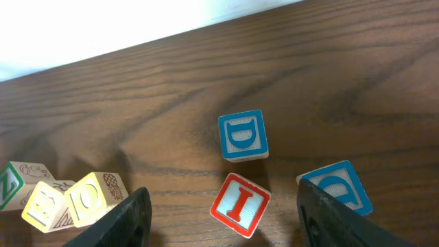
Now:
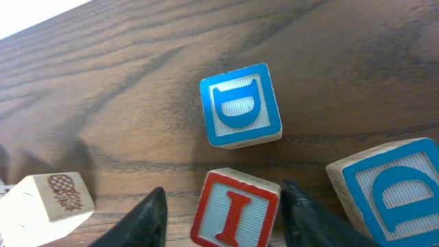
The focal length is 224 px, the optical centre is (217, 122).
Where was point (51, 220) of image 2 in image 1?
[107, 204]
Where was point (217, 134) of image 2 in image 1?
[228, 152]
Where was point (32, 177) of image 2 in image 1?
[94, 173]
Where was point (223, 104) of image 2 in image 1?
[232, 133]
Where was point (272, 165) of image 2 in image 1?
[261, 175]
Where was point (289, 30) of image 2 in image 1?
[277, 85]
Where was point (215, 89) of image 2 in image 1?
[228, 123]
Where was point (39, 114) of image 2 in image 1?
[88, 128]
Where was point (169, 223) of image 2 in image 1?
[188, 212]
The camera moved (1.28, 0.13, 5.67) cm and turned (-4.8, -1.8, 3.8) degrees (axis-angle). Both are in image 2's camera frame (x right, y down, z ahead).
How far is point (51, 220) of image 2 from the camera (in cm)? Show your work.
Match in image 1: (107, 204)
Lens distortion: small
With the camera's turn undone = (107, 204) rotated by (4.8, 1.8, -3.8) degrees = (123, 189)
Parallax in x = 123 - 51 = 72 px
Pixels from centre = 123 - 217 = -94 px
Depth = (focal length * move right - pixels from centre * move ahead) / parallax = (224 * 1.28 - (-94) * 5.67) / 72 = (286.72 - (-532.98)) / 72 = 819.7 / 72 = 11.4 cm
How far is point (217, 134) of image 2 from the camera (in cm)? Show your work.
Match in image 1: (228, 152)
Lens distortion: small
With the camera's turn undone = (228, 152) rotated by (4.8, 1.8, -3.8) degrees = (236, 132)
Parallax in x = 236 - 217 = 19 px
Pixels from centre = 236 - 217 = 19 px
Depth = (focal length * move right - pixels from centre * move ahead) / parallax = (224 * 1.28 - 19 * 5.67) / 19 = (286.72 - 107.73) / 19 = 178.99 / 19 = 9.4 cm
